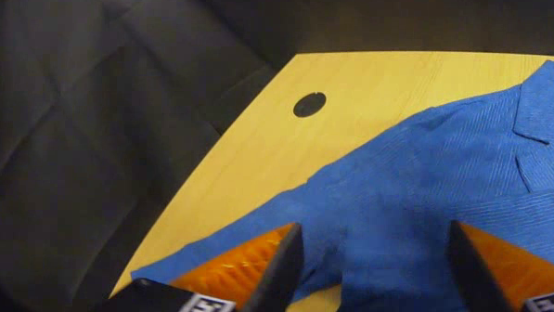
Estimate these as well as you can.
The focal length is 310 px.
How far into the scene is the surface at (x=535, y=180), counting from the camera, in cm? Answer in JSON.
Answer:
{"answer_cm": 18.3}
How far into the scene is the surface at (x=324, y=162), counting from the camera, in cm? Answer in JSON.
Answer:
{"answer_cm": 34.1}
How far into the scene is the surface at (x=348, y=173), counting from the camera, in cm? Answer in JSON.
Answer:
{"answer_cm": 30.3}
